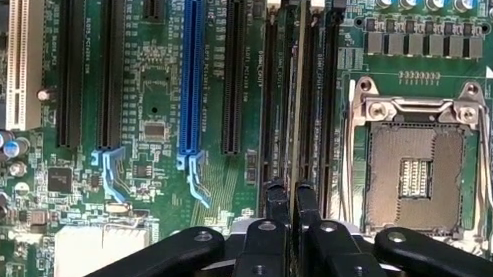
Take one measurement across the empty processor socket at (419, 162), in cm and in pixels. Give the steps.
Real size ≈ 7.4 cm
Endpoints: (345, 159), (489, 166)
Size in pixels = √((489 - 345)² + (166 - 159)²) = 144 px
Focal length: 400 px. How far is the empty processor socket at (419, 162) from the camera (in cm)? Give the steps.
Depth = focal length × real size / size in pixels = 400 × 7.4 / 144 = 20.6 cm
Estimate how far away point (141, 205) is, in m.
0.20
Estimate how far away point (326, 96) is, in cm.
19.7
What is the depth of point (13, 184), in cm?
19.9
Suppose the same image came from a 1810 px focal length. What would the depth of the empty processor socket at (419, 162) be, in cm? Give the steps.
Depth = focal length × real size / size in pixels = 1810 × 7.4 / 144 = 93.0 cm
